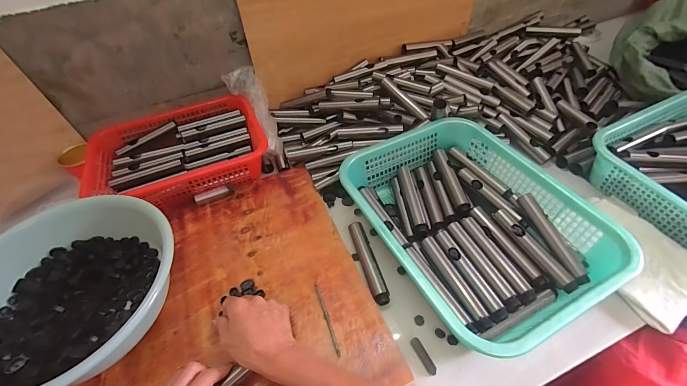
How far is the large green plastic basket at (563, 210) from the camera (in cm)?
53.4
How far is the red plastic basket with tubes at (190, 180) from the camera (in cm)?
70.0
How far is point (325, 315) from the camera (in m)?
0.482
